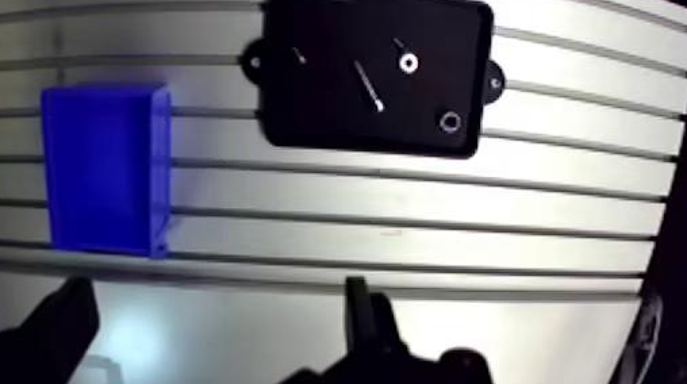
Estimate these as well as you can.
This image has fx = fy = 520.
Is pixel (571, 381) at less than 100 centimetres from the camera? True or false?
true
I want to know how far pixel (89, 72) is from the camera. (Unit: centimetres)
Roughly 44.5 centimetres.
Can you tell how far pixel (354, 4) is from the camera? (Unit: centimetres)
Its depth is about 44.2 centimetres.
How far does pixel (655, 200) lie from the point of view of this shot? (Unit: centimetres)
Approximately 53.6 centimetres.
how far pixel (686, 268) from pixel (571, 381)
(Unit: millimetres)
Straight line: 1456 millimetres.
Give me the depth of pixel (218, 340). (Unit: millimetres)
Roughly 536 millimetres.
